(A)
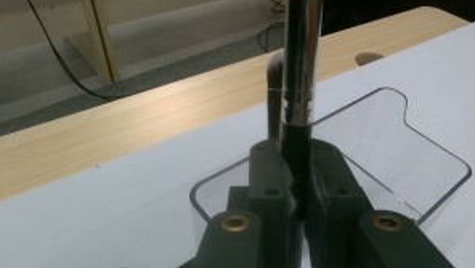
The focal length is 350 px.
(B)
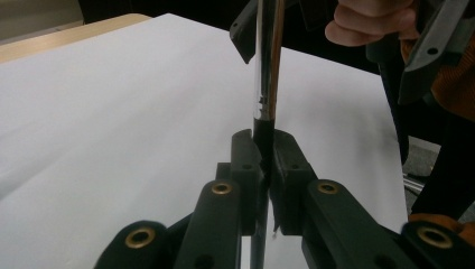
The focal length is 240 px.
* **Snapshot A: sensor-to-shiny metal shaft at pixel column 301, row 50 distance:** 0.081 m
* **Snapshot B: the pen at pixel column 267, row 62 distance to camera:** 0.079 m
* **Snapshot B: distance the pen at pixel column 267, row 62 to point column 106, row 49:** 0.388 m
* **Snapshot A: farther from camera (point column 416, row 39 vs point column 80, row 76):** Point column 80, row 76
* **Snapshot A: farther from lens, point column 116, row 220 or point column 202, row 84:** Point column 202, row 84
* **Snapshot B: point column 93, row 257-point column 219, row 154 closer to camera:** Point column 93, row 257
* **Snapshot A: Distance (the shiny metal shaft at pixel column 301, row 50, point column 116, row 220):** 0.195 m
